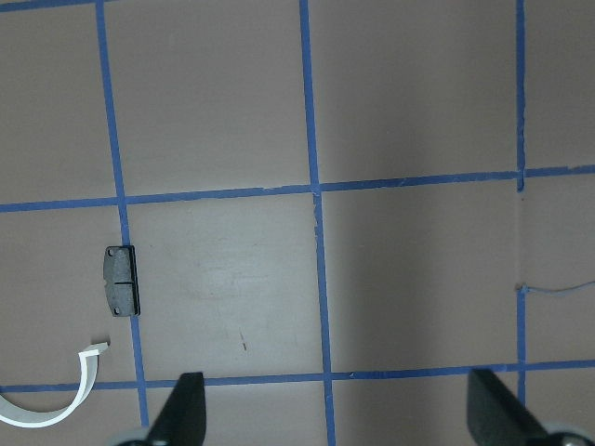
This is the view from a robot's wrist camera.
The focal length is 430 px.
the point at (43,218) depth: 53.4 centimetres
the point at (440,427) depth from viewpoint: 54.6 centimetres
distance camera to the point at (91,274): 54.0 centimetres
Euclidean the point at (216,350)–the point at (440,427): 30.1 centimetres
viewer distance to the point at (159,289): 53.9 centimetres
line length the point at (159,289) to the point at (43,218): 16.8 centimetres
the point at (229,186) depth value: 52.0 centimetres
